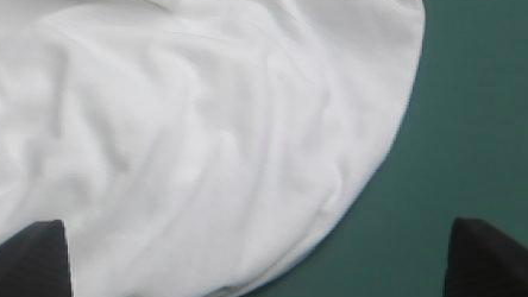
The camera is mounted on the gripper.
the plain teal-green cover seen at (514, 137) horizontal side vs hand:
right
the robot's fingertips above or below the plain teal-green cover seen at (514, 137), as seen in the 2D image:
below
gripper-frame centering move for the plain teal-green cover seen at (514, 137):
right 15.0cm / down 6.2cm
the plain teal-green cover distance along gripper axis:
20.7cm
